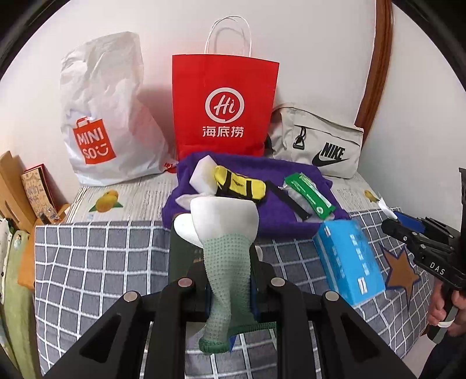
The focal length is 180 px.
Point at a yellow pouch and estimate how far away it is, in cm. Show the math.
Position in the image: (235, 184)
Edge pixels: (214, 176), (265, 195)
Apparent size = √((265 − 214)² + (195 − 176)²) = 54 px
Physical size ≈ 10.3 cm
Distance from the camera = focal length × physical size / apparent size = 180 × 10.3 / 54 = 34.3 cm
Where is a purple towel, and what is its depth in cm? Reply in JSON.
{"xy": [271, 221], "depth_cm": 28.8}
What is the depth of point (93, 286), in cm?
19.9
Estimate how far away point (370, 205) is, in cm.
41.0
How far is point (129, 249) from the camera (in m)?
0.250
